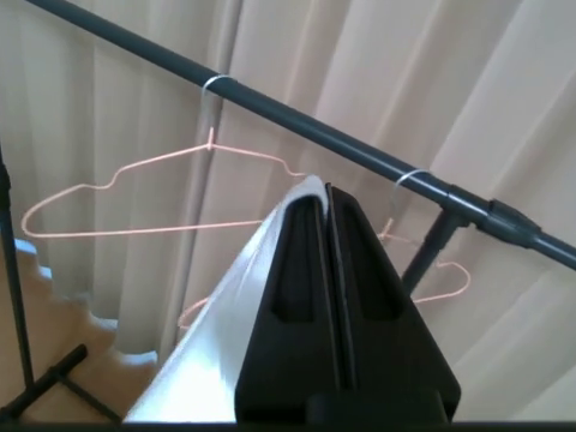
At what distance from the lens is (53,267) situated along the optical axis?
56.71 inches

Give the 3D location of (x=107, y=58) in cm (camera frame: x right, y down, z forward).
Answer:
(-39.9, -35.0, 87.4)

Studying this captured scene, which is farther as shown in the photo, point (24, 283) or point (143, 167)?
point (24, 283)

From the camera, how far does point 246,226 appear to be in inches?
36.03

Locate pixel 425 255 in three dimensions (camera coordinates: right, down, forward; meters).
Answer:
(0.149, 0.042, 0.421)

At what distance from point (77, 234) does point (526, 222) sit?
4.217 ft

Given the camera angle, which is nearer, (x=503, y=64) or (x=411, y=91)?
(x=503, y=64)

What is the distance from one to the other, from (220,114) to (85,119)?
1.607 feet

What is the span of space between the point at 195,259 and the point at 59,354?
0.763m

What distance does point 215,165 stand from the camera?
826 mm

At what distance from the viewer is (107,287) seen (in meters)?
1.340

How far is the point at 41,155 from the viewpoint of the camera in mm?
1144

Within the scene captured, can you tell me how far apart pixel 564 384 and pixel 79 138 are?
1.265 meters

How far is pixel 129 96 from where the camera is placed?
90.1 cm

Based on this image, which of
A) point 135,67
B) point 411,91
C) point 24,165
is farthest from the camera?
point 24,165

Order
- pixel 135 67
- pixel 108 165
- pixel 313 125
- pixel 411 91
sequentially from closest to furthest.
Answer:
1. pixel 313 125
2. pixel 411 91
3. pixel 135 67
4. pixel 108 165

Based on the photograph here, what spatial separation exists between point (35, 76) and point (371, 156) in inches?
39.99

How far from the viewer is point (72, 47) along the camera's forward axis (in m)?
0.930

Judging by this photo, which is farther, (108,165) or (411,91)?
(108,165)

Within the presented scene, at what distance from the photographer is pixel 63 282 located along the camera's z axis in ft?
4.858

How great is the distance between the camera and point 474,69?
0.558 meters

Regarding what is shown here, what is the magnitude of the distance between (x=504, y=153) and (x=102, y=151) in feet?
3.027

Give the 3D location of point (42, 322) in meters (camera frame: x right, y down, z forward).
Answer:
(-0.885, 0.384, 1.426)
